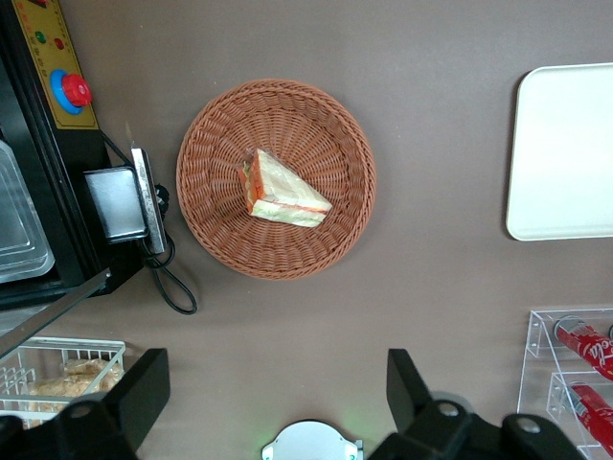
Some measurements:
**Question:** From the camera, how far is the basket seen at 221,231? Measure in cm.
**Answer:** ~59.3 cm

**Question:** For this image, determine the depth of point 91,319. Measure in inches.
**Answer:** ~26.3 in

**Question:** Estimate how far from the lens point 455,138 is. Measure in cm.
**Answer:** ~57.5 cm

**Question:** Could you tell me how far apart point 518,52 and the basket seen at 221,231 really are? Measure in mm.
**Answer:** ~520 mm

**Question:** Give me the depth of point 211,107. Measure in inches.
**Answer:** ~20.3 in

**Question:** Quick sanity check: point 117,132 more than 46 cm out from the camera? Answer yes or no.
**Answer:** yes

